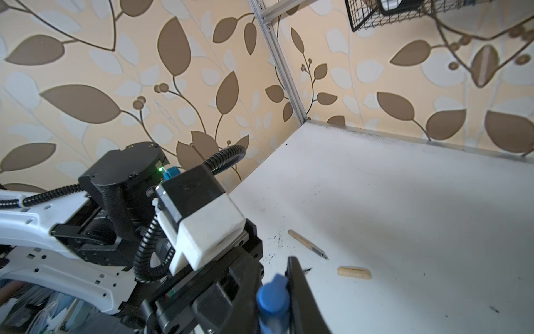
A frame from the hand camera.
The width of the blue cap at <273, 295> is 1.1 cm.
The distance from the camera to the tan pen at <301, 239> is 46.4 cm.
